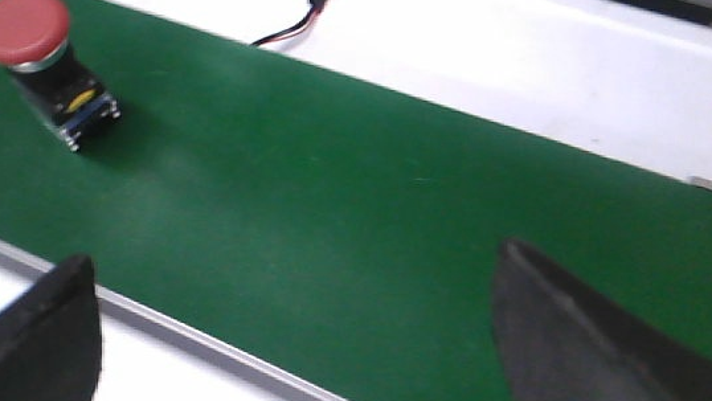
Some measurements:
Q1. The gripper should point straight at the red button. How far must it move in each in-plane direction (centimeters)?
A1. left 11.0 / up 1.4

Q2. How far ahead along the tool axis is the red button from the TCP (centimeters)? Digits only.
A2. 16.0

